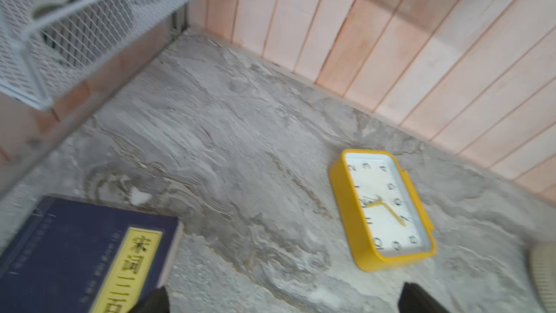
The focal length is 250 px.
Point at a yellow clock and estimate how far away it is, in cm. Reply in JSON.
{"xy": [383, 208], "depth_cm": 32.1}
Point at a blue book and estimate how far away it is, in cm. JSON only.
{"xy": [54, 274], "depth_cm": 20.0}
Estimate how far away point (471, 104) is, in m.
0.45
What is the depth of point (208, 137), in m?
0.34
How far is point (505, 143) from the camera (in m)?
0.48
